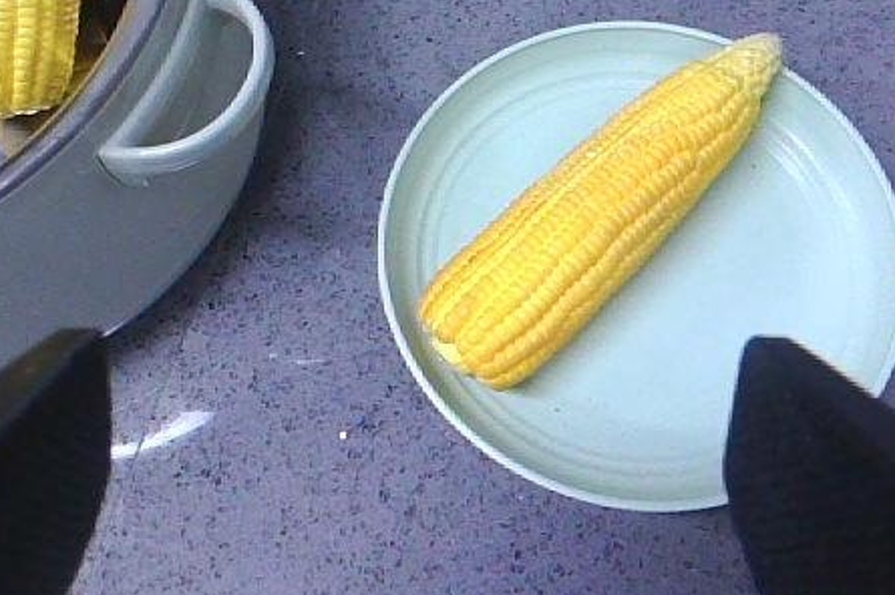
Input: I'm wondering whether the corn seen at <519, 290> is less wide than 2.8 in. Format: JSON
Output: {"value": true}
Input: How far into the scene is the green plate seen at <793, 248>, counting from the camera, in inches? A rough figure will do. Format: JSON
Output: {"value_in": 15}
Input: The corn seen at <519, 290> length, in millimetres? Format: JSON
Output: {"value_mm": 177}
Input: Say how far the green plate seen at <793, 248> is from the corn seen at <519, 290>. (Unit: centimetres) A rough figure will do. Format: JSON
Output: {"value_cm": 12}
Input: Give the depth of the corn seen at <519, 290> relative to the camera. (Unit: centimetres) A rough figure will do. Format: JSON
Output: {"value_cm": 35}
